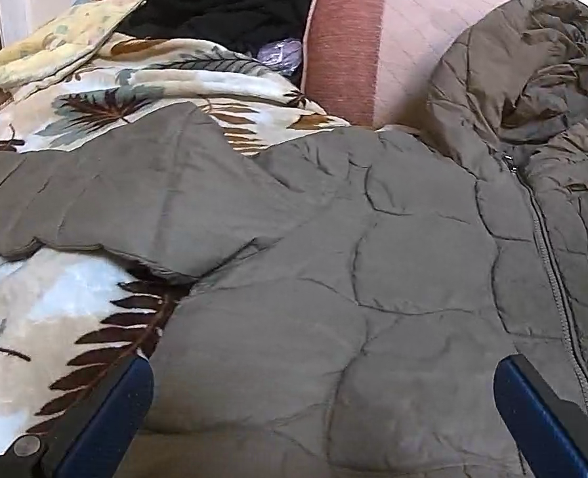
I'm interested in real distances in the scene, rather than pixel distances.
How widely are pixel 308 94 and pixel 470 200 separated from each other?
12.82 inches

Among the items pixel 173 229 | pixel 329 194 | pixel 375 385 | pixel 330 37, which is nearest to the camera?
pixel 375 385

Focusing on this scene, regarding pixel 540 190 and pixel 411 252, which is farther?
pixel 540 190

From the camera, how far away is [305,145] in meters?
0.370

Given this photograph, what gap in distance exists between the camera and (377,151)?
0.362 m

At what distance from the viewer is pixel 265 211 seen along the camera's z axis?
26.6 cm

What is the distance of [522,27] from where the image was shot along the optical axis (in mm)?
348

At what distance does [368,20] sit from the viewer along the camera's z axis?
1.569 feet

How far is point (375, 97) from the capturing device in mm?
505

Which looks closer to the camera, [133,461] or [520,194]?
[133,461]

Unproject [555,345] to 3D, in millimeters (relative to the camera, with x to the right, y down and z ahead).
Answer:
(165, 68, 212)

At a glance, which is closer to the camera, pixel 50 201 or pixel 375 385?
pixel 375 385

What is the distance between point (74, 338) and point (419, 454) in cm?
19.4

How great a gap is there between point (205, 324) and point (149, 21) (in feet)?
1.950

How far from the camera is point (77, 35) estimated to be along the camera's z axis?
0.547 m

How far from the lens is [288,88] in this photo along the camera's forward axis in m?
0.513

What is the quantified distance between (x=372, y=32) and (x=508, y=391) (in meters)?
0.498

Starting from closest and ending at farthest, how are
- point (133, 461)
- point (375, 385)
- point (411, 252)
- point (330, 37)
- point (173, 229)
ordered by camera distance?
1. point (133, 461)
2. point (375, 385)
3. point (173, 229)
4. point (411, 252)
5. point (330, 37)

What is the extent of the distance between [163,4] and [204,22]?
0.113 m

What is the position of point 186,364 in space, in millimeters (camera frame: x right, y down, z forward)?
(-54, 61, 187)

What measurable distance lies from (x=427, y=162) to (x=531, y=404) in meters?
0.302

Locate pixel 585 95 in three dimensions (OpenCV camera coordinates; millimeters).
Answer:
(380, -192, 408)

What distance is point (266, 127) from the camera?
0.458 m
